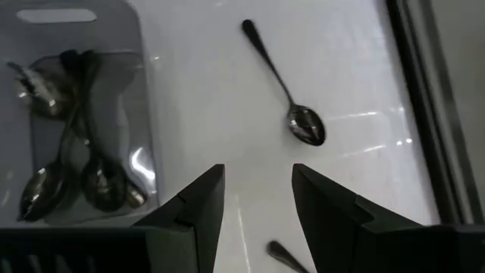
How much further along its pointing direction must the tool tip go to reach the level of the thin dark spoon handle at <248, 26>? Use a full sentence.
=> Along the gripper's pointing direction, the thin dark spoon handle at <248, 26> lies ahead of the fingertips by 23.0 cm.
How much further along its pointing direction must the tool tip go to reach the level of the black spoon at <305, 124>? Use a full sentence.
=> Along the gripper's pointing direction, the black spoon at <305, 124> lies ahead of the fingertips by 17.4 cm.
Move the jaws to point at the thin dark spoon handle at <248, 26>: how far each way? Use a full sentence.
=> To aim the arm at the thin dark spoon handle at <248, 26>, jog it 0.4 cm left and 7.5 cm up.
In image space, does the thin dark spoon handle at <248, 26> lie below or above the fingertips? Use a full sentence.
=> The thin dark spoon handle at <248, 26> appears above the fingertips in the picture.
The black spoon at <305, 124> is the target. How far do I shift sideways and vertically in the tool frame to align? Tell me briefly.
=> Shift 6.2 cm right and 3.1 cm down.
